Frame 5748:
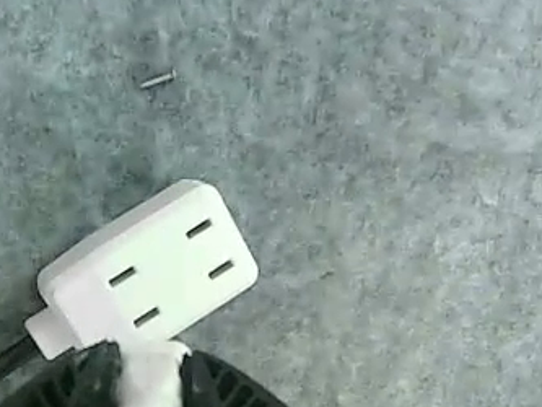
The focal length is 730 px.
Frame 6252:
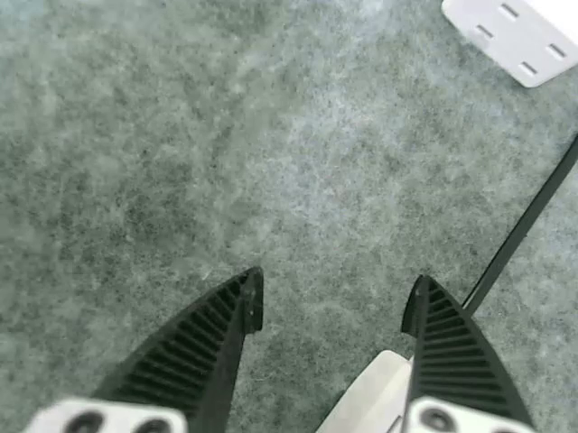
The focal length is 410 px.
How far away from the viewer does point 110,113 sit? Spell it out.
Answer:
one hundred twenty-eight millimetres
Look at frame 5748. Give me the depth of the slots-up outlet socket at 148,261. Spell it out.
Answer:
one hundred seventy-one millimetres
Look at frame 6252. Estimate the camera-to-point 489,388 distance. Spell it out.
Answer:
eighty-two millimetres
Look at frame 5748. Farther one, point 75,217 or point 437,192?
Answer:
point 437,192
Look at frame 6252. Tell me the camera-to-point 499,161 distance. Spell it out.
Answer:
one hundred fifty-seven millimetres
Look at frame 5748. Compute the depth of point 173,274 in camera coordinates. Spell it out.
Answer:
one hundred seventy-four millimetres
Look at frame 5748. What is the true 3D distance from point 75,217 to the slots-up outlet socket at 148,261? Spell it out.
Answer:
twenty-six millimetres
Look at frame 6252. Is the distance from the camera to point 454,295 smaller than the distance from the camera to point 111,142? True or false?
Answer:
false
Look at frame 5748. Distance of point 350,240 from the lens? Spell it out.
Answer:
two hundred eighteen millimetres
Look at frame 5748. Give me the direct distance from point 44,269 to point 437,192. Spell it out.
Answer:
one hundred twenty millimetres
